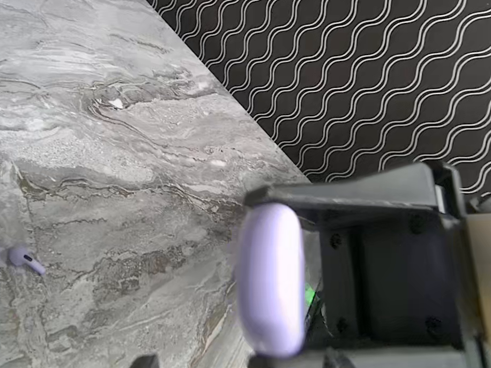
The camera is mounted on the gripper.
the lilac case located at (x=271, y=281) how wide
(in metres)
Looks like 0.021 m.
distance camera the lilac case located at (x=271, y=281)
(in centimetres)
Its depth is about 10.8 cm.
